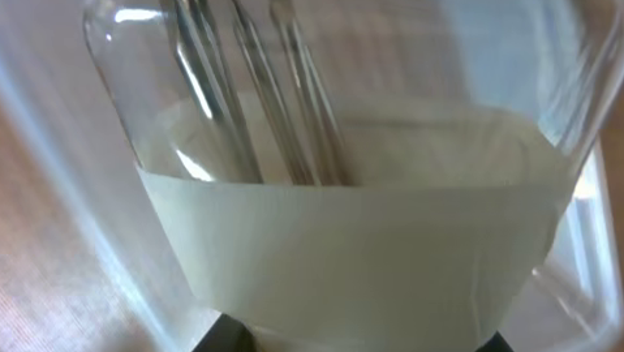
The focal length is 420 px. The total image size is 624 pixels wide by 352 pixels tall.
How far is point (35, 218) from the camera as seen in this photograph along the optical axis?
264mm

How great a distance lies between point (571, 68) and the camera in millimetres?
236

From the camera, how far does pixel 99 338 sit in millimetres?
293

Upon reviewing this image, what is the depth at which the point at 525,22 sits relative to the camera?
0.753ft

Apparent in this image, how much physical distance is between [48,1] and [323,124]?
15.7 cm

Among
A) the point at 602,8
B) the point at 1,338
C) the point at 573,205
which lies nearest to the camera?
the point at 602,8

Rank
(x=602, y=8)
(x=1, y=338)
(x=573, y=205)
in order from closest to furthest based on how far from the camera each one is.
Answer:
(x=602, y=8), (x=573, y=205), (x=1, y=338)

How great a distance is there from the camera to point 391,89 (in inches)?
9.58

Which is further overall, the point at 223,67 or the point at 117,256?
the point at 117,256

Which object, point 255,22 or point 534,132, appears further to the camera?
point 534,132

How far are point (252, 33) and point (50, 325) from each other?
22.9 cm

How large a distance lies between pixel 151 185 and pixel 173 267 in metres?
0.058

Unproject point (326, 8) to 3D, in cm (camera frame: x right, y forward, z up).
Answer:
(0.8, 22.9, 9.3)

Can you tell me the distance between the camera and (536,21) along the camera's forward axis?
0.229 meters

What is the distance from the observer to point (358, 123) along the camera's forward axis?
246mm

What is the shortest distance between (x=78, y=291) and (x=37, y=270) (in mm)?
27

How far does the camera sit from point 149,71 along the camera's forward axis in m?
0.236

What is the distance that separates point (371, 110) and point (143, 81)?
0.129 m

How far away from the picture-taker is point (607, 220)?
10.34 inches

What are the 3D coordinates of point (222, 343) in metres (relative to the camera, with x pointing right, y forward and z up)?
(-0.014, 0.070, -0.027)

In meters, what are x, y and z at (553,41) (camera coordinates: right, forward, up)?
(0.141, 0.232, 0.078)

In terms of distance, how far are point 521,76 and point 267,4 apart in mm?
153

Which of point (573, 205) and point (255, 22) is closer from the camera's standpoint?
point (255, 22)
